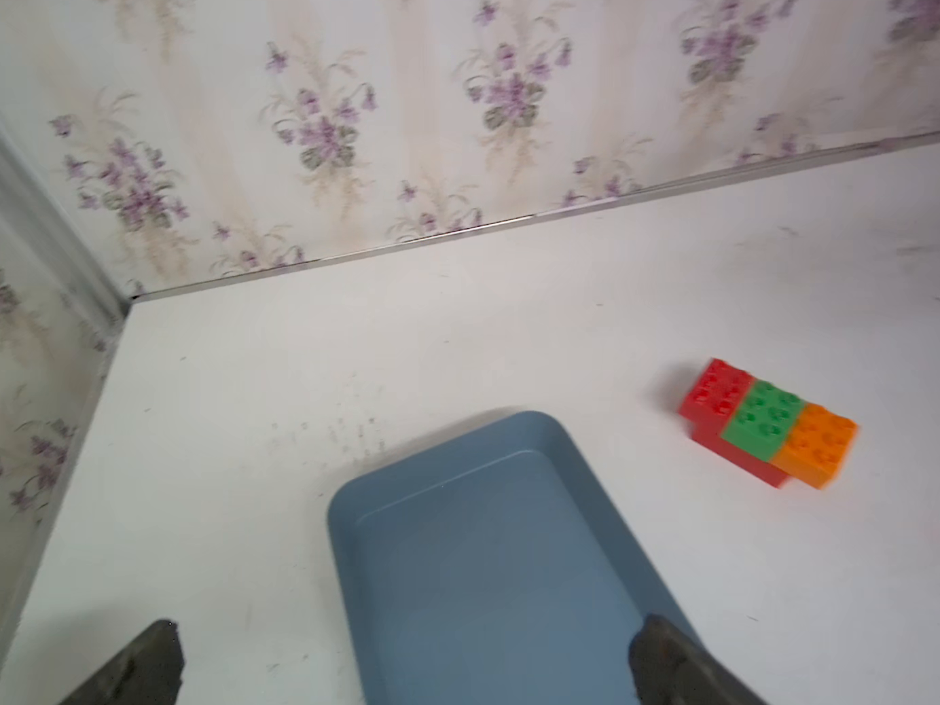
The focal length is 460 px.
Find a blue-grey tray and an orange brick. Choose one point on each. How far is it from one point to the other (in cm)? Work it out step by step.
Blue-grey tray: at (502, 585), depth ≈ 31.9 cm
Orange brick: at (809, 458), depth ≈ 30.3 cm
Difference across the image ≈ 21.8 cm
Depth difference = 31.9 - 30.3 = 1.6 cm
Straight-line distance = √(difference across the image² + depth difference²) = √(21.8² + 1.6²) = 21.9 cm
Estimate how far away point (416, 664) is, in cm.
29.9
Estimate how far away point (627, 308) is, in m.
0.45
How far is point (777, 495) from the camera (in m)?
0.33
